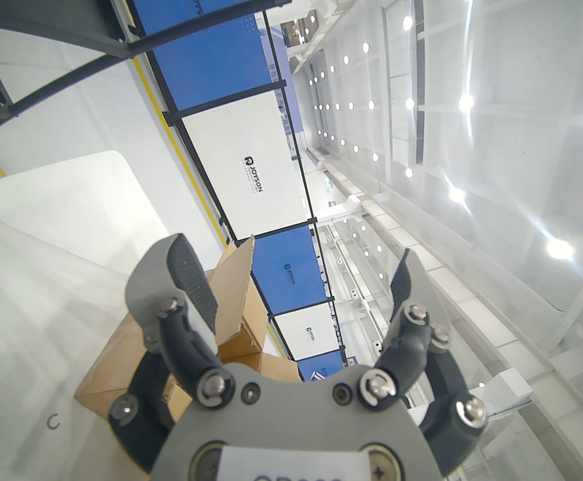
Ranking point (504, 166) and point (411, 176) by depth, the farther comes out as point (411, 176).
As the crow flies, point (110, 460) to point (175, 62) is 2.53 meters.
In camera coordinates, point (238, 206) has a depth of 2.57 meters.
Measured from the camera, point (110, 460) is 0.28 meters away.
